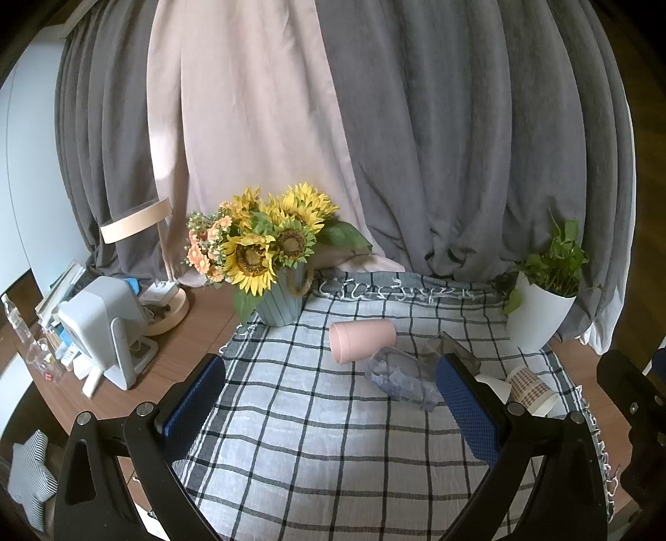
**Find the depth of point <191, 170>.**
507 mm

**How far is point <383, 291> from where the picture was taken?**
593 mm

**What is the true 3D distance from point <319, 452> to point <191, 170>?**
633 mm

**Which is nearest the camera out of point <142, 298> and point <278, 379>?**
point <278, 379>

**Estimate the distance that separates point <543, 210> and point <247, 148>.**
650 mm

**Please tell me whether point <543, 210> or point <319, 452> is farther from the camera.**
point <543, 210>

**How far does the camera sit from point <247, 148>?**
465 mm

